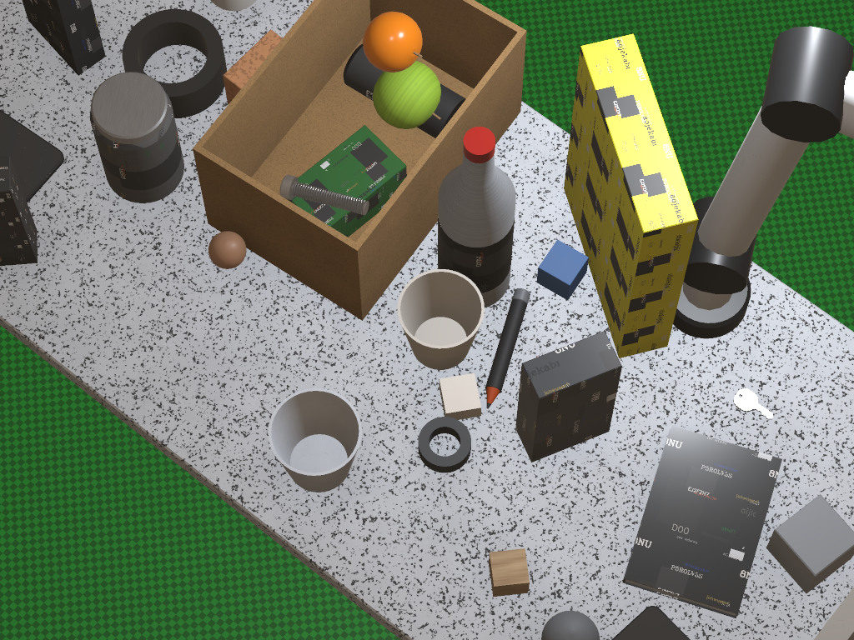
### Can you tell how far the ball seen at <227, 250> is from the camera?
About 7.7 feet

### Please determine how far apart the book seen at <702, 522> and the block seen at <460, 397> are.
About 0.9 feet

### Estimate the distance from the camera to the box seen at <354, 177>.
About 7.7 feet

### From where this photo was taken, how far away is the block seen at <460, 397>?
About 7.5 feet

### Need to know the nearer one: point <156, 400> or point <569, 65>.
Point <156, 400>

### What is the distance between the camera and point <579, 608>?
About 7.3 feet

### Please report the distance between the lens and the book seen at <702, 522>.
About 7.4 feet

